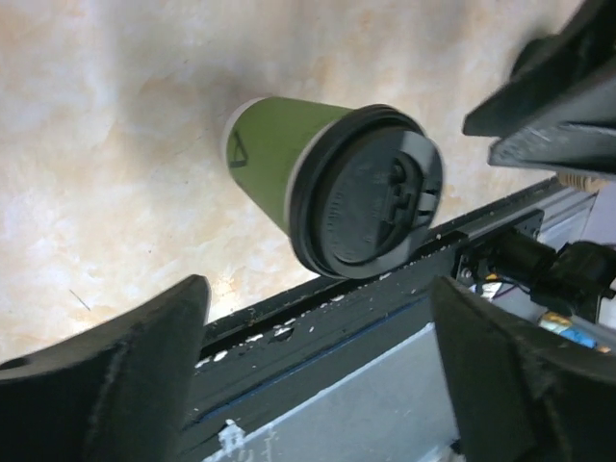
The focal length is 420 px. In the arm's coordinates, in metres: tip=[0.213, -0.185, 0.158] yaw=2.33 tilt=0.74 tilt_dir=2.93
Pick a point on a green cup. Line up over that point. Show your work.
Green cup: at (335, 166)
Spot straight below the gripper: (171, 171)
Offset right in the image ≈ 0.036 m
Offset up in the image ≈ 0.028 m
Image right, in the arm's axes = (cos(yaw), sin(yaw)) = (cos(2.33), sin(2.33)) = (-0.688, 0.725)
Image up, in the arm's axes = (-sin(yaw), cos(yaw)) = (-0.725, -0.688)
Move = offset right × image right + offset up × image up = 0.036 × (-0.688, 0.725) + 0.028 × (-0.725, -0.688) = (-0.045, 0.007) m
Goal = tip + move = (0.213, -0.185) + (-0.045, 0.007) = (0.168, -0.178) m
Length of the move = √((-0.045)² + 0.007²) = 0.046 m
Lined up before moving (within 0.02 m)? 0.046 ≥ 0.02, so no
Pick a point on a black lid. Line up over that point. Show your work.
Black lid: at (366, 192)
Spot straight below the gripper: (171, 171)
Offset right in the image ≈ 0.051 m
Offset up in the image ≈ 0.013 m, after correcting for the viewing angle (in raw pixels, the point is below the landing spot)
Image right, in the arm's axes = (cos(yaw), sin(yaw)) = (cos(2.33), sin(2.33)) = (-0.688, 0.725)
Image up, in the arm's axes = (-sin(yaw), cos(yaw)) = (-0.725, -0.688)
Move = offset right × image right + offset up × image up = 0.051 × (-0.688, 0.725) + 0.013 × (-0.725, -0.688) = (-0.045, 0.028) m
Goal = tip + move = (0.213, -0.185) + (-0.045, 0.028) = (0.168, -0.157) m
Length of the move = √((-0.045)² + 0.028²) = 0.053 m
Lined up before moving (within 0.02 m)? 0.053 ≥ 0.02, so no
